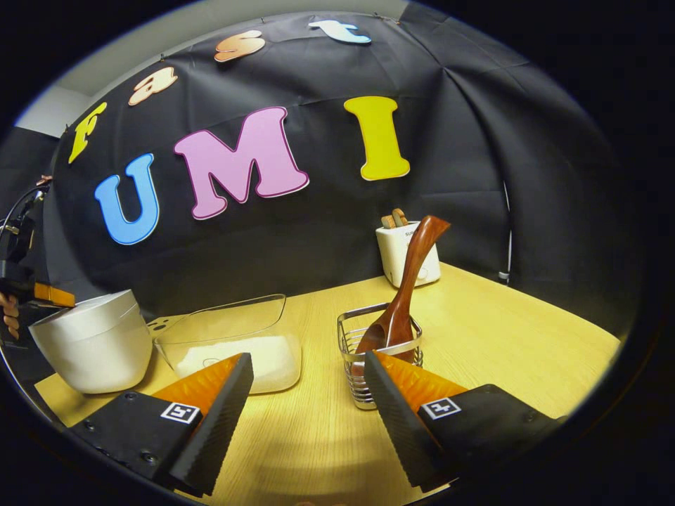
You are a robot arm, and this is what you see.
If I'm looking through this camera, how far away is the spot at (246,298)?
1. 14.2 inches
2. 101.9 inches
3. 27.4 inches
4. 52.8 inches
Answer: 3
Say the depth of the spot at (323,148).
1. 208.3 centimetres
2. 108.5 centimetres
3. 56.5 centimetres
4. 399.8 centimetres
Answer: 3
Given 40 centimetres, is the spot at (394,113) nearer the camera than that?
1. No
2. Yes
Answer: 1
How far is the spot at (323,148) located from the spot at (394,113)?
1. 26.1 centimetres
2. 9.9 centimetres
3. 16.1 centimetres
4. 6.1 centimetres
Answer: 1
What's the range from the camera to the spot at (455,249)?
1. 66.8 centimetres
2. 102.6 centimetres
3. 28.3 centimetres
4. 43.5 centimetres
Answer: 1
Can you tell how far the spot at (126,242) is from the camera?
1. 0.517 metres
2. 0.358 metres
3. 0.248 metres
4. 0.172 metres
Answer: 1
